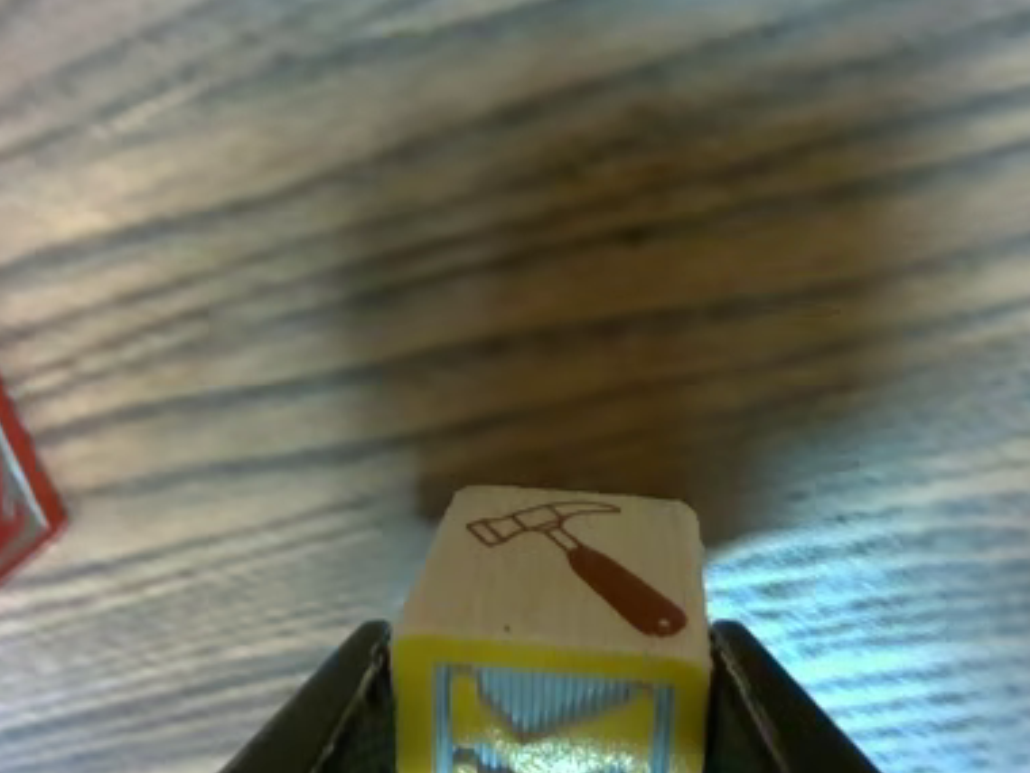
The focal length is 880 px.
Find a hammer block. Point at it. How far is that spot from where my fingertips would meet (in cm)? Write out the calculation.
Where the fingertips would meet: pixel (545, 672), depth ≈ 9.5 cm
Hammer block: pixel (551, 655), depth ≈ 8.1 cm
Forward = object depth - fingertip depth = 8.1 - 9.5 = -1.4 cm
Right of the fingertips ≈ 0.1 cm
Down from the fingertips ≈ -0.7 cm
Distance = sqrt(forward^2 + right^2 + down^2) = sqrt((-1.4)^2 + 0.1^2 + (-0.7)^2) = 1.6 cm
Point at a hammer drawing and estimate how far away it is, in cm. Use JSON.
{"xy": [643, 606], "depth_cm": 8.7}
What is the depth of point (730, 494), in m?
0.11
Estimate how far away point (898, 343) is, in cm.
9.8
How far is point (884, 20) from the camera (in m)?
0.09
